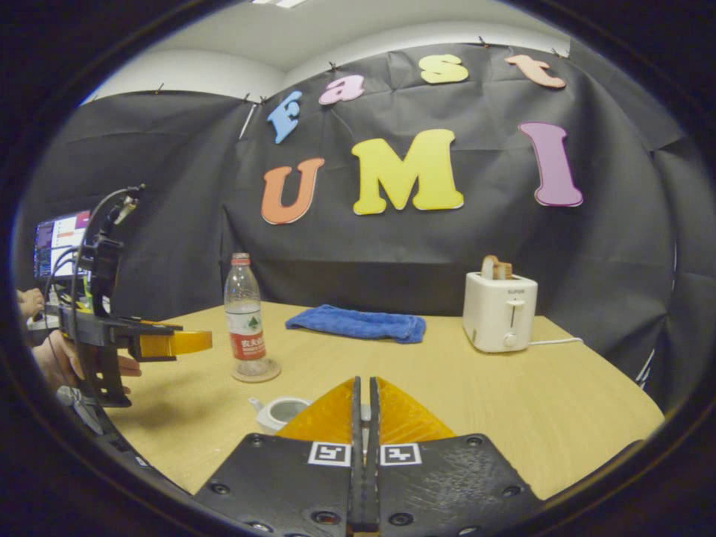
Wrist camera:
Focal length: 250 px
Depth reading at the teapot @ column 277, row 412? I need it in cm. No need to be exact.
19 cm.
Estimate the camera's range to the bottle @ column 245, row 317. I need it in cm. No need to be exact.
33 cm.
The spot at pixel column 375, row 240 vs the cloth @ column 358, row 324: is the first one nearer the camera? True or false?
False.
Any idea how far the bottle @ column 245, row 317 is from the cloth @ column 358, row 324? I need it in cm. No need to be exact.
32 cm.
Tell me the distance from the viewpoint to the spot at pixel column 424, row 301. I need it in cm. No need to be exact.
68 cm.
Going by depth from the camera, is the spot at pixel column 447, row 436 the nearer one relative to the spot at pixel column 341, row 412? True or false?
True.
